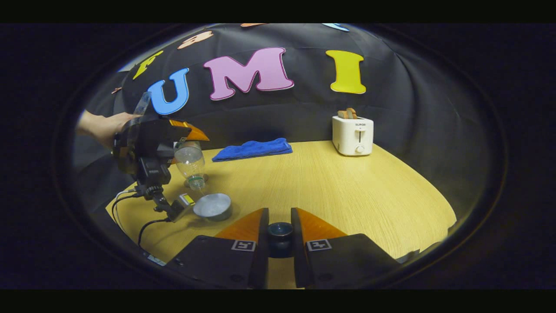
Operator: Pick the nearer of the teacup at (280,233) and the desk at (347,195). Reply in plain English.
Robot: In the depth comparison of the teacup at (280,233) and the desk at (347,195), the closer one is the teacup.
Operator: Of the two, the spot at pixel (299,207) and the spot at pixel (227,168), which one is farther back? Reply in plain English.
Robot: Out of the spot at pixel (299,207) and the spot at pixel (227,168), the one further from the camera is the spot at pixel (227,168).
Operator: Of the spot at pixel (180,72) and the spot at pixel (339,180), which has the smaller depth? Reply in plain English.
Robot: Comparing how far the spot at pixel (180,72) and the spot at pixel (339,180) are from the camera, the nearer is the spot at pixel (339,180).
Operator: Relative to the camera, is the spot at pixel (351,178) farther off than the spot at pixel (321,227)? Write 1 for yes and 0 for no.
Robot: 1
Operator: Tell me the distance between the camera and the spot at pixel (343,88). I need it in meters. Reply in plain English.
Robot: The distance from the camera to the spot at pixel (343,88) is 0.484 m.
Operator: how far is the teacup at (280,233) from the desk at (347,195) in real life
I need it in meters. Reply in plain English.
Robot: The desk at (347,195) and the teacup at (280,233) sit about 0.237 m from each other.
